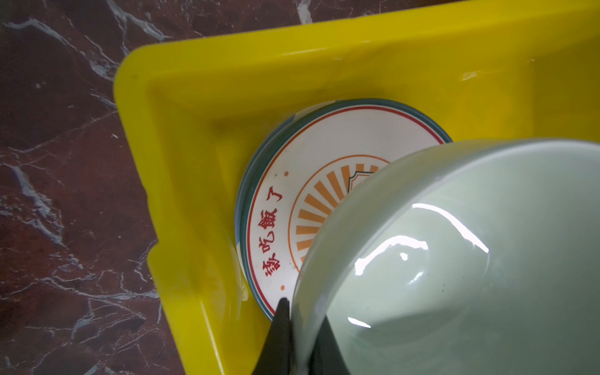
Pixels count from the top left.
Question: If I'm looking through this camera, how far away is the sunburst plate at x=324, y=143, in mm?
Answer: Roughly 165 mm from the viewpoint.

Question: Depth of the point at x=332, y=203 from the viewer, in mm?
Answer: Around 183 mm.

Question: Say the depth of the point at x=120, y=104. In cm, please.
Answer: I'd say 8.7 cm.

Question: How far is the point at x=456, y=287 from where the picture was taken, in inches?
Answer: Roughly 5.2 in.

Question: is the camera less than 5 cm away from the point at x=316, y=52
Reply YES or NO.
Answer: NO

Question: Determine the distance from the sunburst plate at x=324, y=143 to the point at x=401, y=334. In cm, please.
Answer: Somewhere around 13.2 cm.

